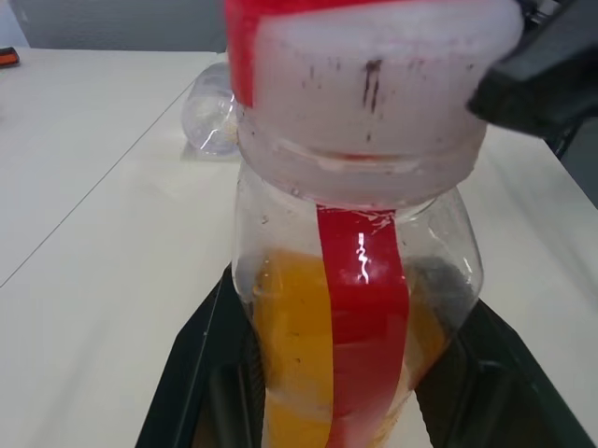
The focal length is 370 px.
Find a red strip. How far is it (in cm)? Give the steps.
Pixel: (368, 378)
Edges: (331, 327), (406, 324)
Apparent size = √((406 - 331)² + (327 - 324)²) = 75 px
Physical size ≈ 1.2 cm
Depth = focal length · physical size / apparent size = 370 · 1.2 / 75 = 5.9 cm
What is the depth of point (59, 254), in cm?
24.5
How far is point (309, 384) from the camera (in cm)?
6.5
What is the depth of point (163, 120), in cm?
38.5
